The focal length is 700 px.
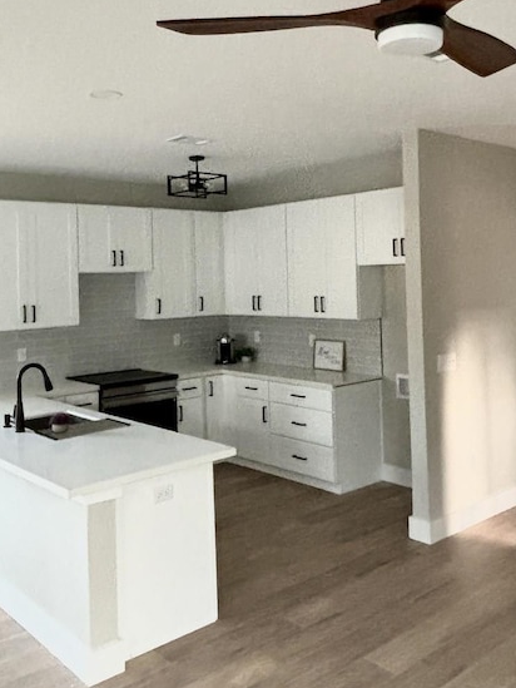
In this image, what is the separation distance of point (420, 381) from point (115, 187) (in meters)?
3.31

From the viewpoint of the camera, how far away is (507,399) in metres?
5.14

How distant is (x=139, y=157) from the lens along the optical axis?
4980 mm

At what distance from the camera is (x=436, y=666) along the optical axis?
10.6 ft

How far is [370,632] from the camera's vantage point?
3519 mm

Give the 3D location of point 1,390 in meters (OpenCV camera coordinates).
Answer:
(-2.02, 0.36, 5.60)

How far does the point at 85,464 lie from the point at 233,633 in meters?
1.11

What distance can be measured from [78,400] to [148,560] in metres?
2.26

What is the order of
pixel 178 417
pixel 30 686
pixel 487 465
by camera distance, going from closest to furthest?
pixel 30 686, pixel 487 465, pixel 178 417

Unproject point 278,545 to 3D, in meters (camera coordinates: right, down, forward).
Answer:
(0.13, 1.27, 4.61)

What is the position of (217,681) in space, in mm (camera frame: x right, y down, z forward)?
(-173, 1419, 3143)

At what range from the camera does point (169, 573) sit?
3.46 meters

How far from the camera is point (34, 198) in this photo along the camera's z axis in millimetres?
5731

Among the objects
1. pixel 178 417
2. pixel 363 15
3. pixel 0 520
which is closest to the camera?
pixel 363 15

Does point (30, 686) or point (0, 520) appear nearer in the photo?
point (30, 686)

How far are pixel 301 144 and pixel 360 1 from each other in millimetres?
2539

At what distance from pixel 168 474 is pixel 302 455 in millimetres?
2554

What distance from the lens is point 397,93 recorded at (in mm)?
3419

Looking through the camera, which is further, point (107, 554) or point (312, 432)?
point (312, 432)

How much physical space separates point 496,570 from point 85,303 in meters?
3.83

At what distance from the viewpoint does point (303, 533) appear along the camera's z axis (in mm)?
4821

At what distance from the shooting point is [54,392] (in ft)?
17.4
